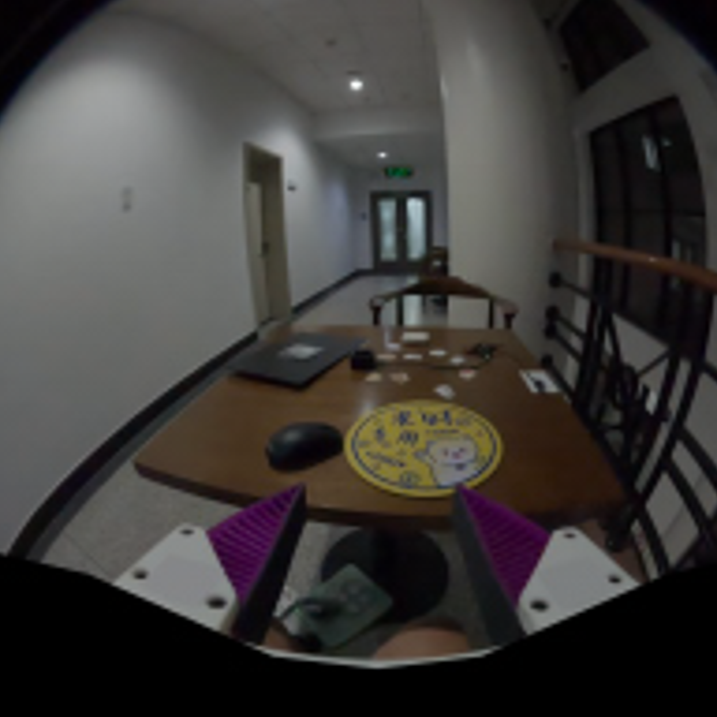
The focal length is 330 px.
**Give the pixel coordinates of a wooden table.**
x=240, y=442

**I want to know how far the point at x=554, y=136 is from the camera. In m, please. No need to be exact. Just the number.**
1.2

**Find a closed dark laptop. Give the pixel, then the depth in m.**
x=296, y=360, 0.7 metres

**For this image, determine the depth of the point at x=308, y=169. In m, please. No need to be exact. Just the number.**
4.2

